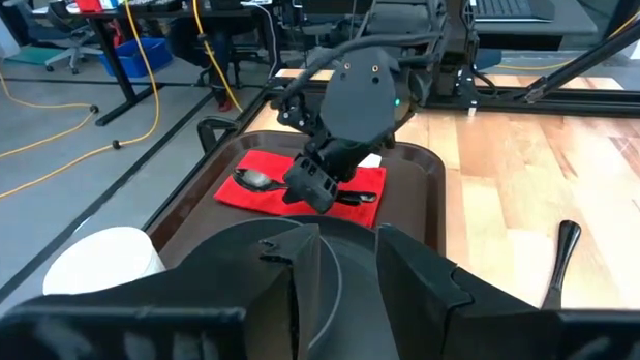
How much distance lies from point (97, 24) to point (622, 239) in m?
3.07

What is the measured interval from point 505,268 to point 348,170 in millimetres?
203

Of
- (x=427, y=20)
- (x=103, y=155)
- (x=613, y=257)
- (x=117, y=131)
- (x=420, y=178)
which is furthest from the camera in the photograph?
(x=117, y=131)

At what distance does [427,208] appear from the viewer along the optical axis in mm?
440

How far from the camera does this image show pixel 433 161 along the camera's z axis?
491 millimetres

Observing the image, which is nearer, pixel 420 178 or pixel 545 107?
pixel 420 178

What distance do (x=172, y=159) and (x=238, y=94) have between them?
0.88m

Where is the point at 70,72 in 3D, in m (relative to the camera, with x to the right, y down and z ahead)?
(-2.613, -1.122, 3.466)

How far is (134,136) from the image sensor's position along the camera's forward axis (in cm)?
237.6

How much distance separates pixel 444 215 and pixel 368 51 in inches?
9.10

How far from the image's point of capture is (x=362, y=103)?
27.7cm

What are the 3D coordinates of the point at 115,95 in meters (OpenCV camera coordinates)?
(-1.818, -0.748, 2.944)

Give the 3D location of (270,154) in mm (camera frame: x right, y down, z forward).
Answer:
(-81, -41, 547)

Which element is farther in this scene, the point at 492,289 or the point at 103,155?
the point at 103,155

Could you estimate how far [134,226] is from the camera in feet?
5.43

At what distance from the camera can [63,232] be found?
1658 mm

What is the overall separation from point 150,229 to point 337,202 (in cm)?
24.1

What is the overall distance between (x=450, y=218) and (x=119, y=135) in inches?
101.73

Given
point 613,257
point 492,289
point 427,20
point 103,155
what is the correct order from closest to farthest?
1. point 492,289
2. point 427,20
3. point 613,257
4. point 103,155

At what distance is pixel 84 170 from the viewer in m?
2.08

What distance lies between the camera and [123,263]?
28.7 centimetres

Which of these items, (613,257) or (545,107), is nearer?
(613,257)

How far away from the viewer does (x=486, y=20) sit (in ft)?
2.71
